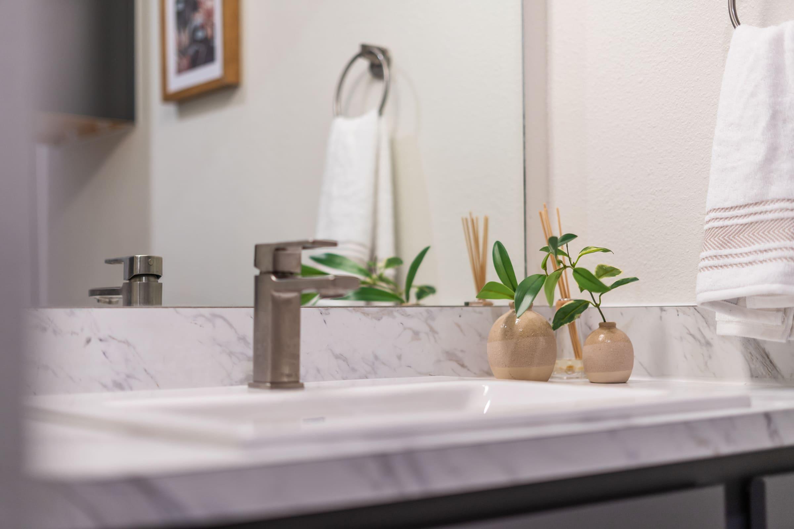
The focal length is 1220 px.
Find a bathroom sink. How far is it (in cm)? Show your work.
Pixel: (361, 410)
Edges: (33, 416), (745, 399)
Span in pixels = sqrt((745 - 33)^2 + (416 - 399)^2) = 712 px
Actual span: about 61.6 cm
Distance from the camera = focal length * actual span / span in pixels = 1220 * 61.6 / 712 = 105.6 cm
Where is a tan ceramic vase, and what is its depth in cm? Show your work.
Pixel: (522, 346)
Edges: (504, 314), (541, 381)
Span in pixels = sqrt((541 - 504)^2 + (381 - 314)^2) = 77 px
Actual span: about 8.0 cm
Distance from the camera = focal length * actual span / span in pixels = 1220 * 8.0 / 77 = 126.8 cm
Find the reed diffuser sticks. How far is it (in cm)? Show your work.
Pixel: (563, 277)
Edges: (544, 203), (579, 358)
Span in pixels = sqrt((579 - 544)^2 + (358 - 203)^2) = 159 px
Actual span: about 18.4 cm
Distance from the camera = focal length * actual span / span in pixels = 1220 * 18.4 / 159 = 141.2 cm
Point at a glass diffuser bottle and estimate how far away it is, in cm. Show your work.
Pixel: (568, 350)
Edges: (566, 298), (569, 379)
Span in pixels = sqrt((569 - 566)^2 + (379 - 298)^2) = 81 px
Actual span: about 9.4 cm
Distance from the camera = focal length * actual span / span in pixels = 1220 * 9.4 / 81 = 141.6 cm
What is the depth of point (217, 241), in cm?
124.6
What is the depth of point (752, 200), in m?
1.197
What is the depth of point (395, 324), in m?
1.322
